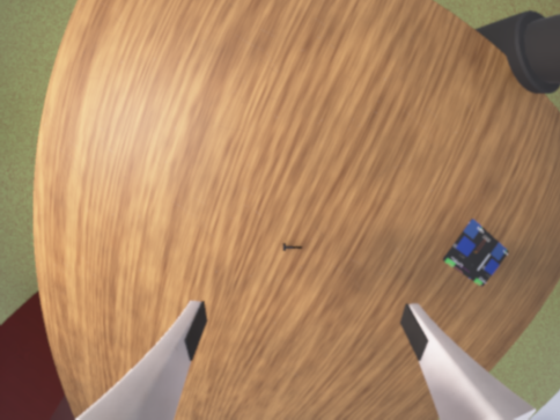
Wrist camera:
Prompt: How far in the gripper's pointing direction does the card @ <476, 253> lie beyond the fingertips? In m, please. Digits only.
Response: 0.121

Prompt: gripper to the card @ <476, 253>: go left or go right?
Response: right

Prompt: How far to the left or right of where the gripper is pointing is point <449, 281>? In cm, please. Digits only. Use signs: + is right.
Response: 16.6

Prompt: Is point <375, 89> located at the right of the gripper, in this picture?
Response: yep

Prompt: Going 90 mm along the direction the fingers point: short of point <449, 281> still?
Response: yep

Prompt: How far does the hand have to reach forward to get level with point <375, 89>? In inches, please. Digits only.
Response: 4.6

